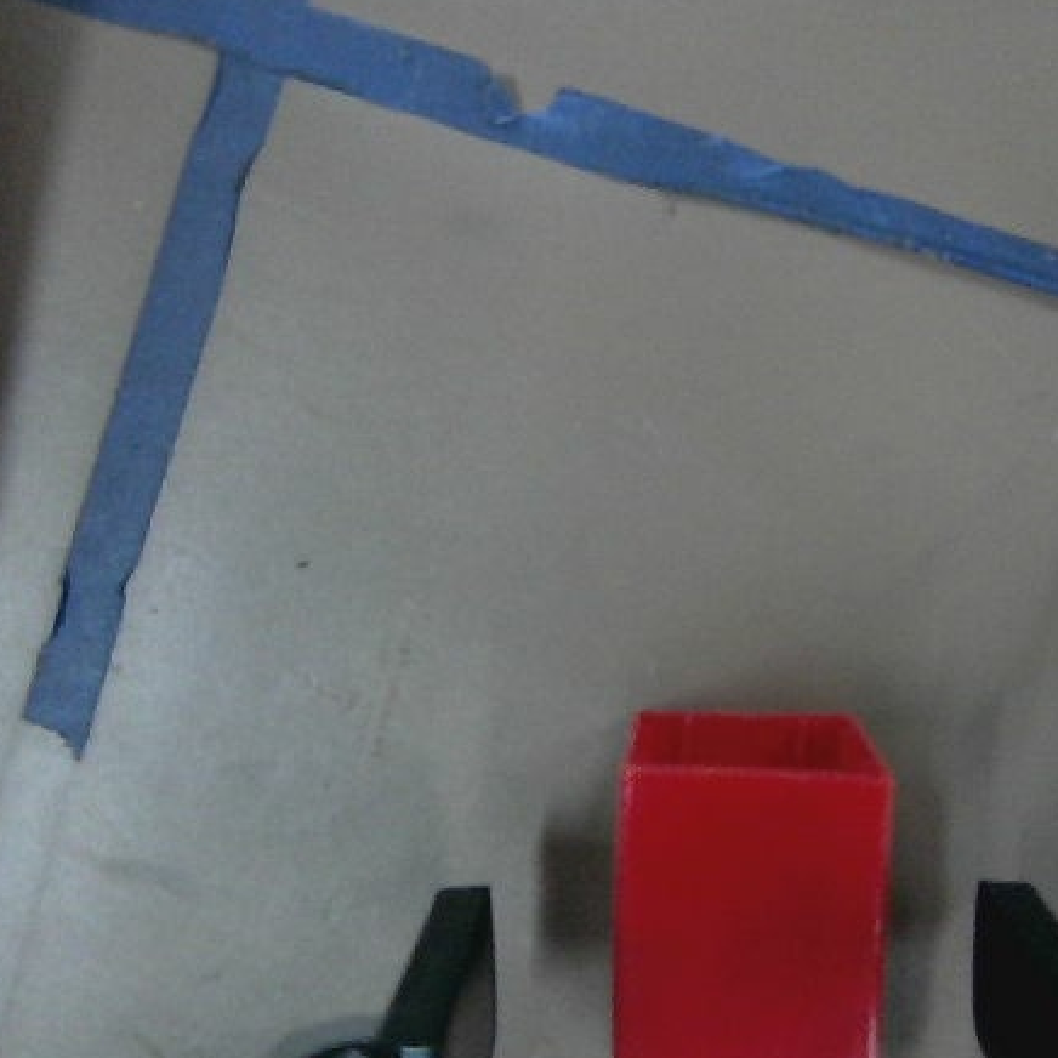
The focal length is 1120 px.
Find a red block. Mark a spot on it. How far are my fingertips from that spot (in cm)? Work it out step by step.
Where the fingertips would meet: at (733, 945), depth ≈ 16.0 cm
Red block: at (753, 848), depth ≈ 12.7 cm
Ahead = object depth − fingertip depth = 12.7 − 16.0 = -3.3 cm
Right of the fingertips ≈ 0.0 cm
Down from the fingertips ≈ -2.3 cm
Straight-line distance = √(ahead² + right² + down²) = √((-3.3)² + 0.0² + (-2.3)²) = 4.0 cm
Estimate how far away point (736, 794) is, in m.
0.127
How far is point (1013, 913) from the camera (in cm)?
14.1
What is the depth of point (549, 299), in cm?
15.5
